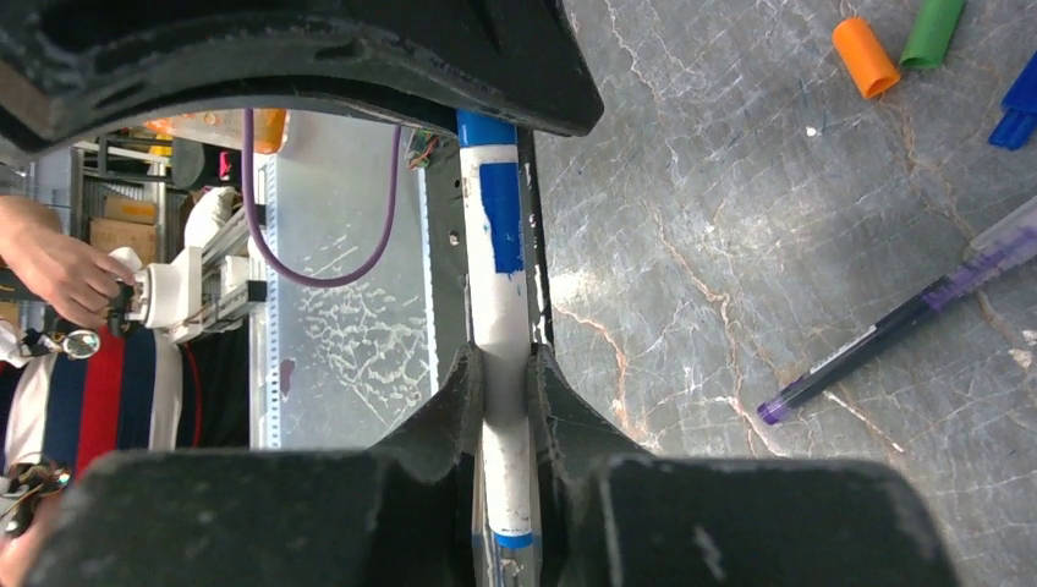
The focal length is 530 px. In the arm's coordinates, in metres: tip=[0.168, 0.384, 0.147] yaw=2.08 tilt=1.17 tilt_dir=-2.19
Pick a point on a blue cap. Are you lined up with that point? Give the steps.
Blue cap: pixel (1005, 133)
Where the gripper would land if it went straight down: (724, 350)
Offset right in the picture ≈ 0.103 m
Offset up in the picture ≈ 0.071 m
Picture right, in the arm's axes = (cos(yaw), sin(yaw)) = (cos(2.08), sin(2.08)) = (-0.487, 0.873)
Picture up, in the arm's axes = (-sin(yaw), cos(yaw)) = (-0.873, -0.487)
Move = offset right * picture right + offset up * picture up = 0.103 * (-0.487, 0.873) + 0.071 * (-0.873, -0.487) = (-0.112, 0.055) m
New position = tip + move = (0.168, 0.384) + (-0.112, 0.055) = (0.056, 0.439) m
Length of the move = sqrt((-0.112)^2 + 0.055^2) = 0.125 m
Lined up (within 0.02 m)? 0.125 >= 0.02, so no
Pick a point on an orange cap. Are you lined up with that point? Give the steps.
Orange cap: pixel (873, 70)
Where the gripper would land if it went straight down: (724, 350)
Offset right in the picture ≈ 0.068 m
Offset up in the picture ≈ 0.106 m
Picture right, in the arm's axes = (cos(yaw), sin(yaw)) = (cos(2.08), sin(2.08)) = (-0.487, 0.873)
Picture up, in the arm's axes = (-sin(yaw), cos(yaw)) = (-0.873, -0.487)
Move = offset right * picture right + offset up * picture up = 0.068 * (-0.487, 0.873) + 0.106 * (-0.873, -0.487) = (-0.126, 0.008) m
New position = tip + move = (0.168, 0.384) + (-0.126, 0.008) = (0.042, 0.392) m
Length of the move = sqrt((-0.126)^2 + 0.008^2) = 0.126 m
Lined up (within 0.02 m)? 0.126 >= 0.02, so no
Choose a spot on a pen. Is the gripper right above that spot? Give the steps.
Pen: pixel (1005, 245)
Where the gripper would land if it went straight down: (724, 350)
Offset right in the picture ≈ 0.100 m
Offset up in the picture ≈ 0.035 m
Picture right, in the arm's axes = (cos(yaw), sin(yaw)) = (cos(2.08), sin(2.08)) = (-0.487, 0.873)
Picture up, in the arm's axes = (-sin(yaw), cos(yaw)) = (-0.873, -0.487)
Move = offset right * picture right + offset up * picture up = 0.100 * (-0.487, 0.873) + 0.035 * (-0.873, -0.487) = (-0.079, 0.070) m
New position = tip + move = (0.168, 0.384) + (-0.079, 0.070) = (0.089, 0.454) m
Length of the move = sqrt((-0.079)^2 + 0.070^2) = 0.106 m
Lined up (within 0.02 m)? 0.106 >= 0.02, so no
